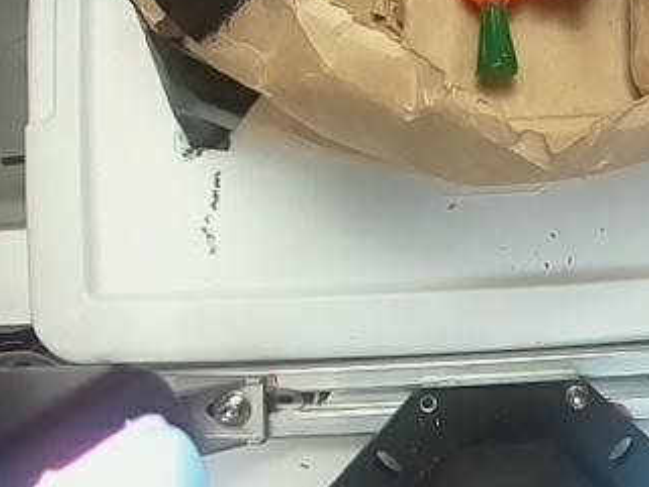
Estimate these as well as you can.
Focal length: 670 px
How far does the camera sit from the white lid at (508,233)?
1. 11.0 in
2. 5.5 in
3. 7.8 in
1.

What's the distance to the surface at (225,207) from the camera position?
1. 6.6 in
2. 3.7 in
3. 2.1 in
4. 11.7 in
4.

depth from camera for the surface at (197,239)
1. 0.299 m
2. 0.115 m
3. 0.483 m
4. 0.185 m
1.

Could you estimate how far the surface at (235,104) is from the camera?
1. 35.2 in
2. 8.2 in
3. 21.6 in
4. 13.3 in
2.

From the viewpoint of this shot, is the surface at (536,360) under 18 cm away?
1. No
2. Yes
1.

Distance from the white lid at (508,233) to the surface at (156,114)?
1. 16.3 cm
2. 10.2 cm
1.

